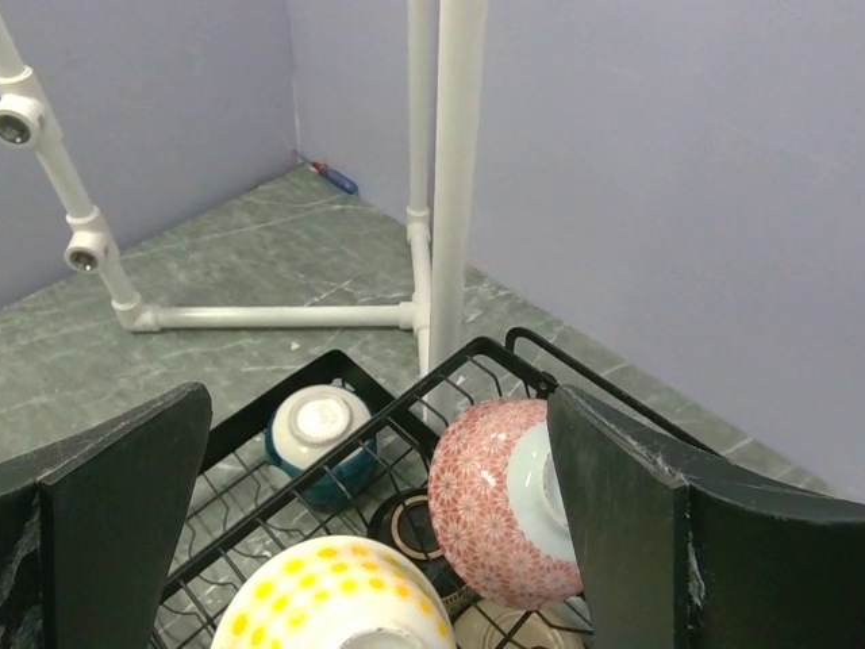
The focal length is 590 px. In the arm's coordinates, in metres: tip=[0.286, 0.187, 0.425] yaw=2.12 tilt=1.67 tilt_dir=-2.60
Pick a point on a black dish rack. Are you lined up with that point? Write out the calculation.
Black dish rack: at (253, 517)
Spot straight below the gripper: (388, 603)
Offset right in the picture ≈ -0.072 m
Offset up in the picture ≈ 0.055 m
Picture right, in the arm's axes = (cos(yaw), sin(yaw)) = (cos(2.12), sin(2.12)) = (-0.522, 0.853)
Picture up, in the arm's axes = (-sin(yaw), cos(yaw)) = (-0.853, -0.522)
Move = offset right · picture right + offset up · picture up = -0.072 · (-0.522, 0.853) + 0.055 · (-0.853, -0.522) = (-0.009, -0.090) m
Target = tip + move = (0.286, 0.187) + (-0.009, -0.090) = (0.277, 0.097) m
Length of the move = √((-0.009)² + (-0.090)²) = 0.090 m
Lined up (within 0.02 m)? 0.090 ≥ 0.02, so no
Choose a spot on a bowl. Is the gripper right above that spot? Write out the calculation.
Bowl: at (496, 494)
Spot straight below the gripper: (388, 603)
Offset right in the picture ≈ 0.053 m
Offset up in the picture ≈ 0.053 m
Picture right, in the arm's axes = (cos(yaw), sin(yaw)) = (cos(2.12), sin(2.12)) = (-0.522, 0.853)
Picture up, in the arm's axes = (-sin(yaw), cos(yaw)) = (-0.853, -0.522)
Move = offset right · picture right + offset up · picture up = 0.053 · (-0.522, 0.853) + 0.053 · (-0.853, -0.522) = (-0.073, 0.018) m
Target = tip + move = (0.286, 0.187) + (-0.073, 0.018) = (0.213, 0.205) m
Length of the move = √((-0.073)² + 0.018²) = 0.075 m
Lined up (within 0.02 m)? 0.075 ≥ 0.02, so no
